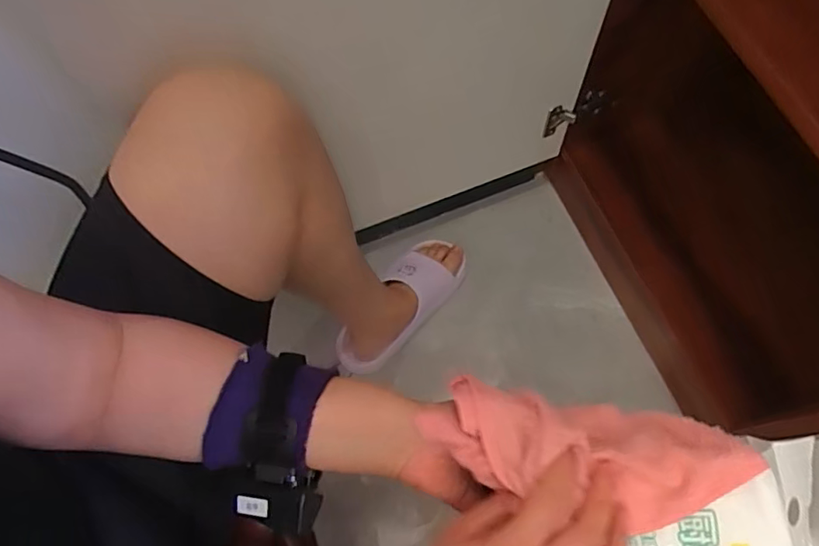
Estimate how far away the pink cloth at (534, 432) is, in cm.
35.5
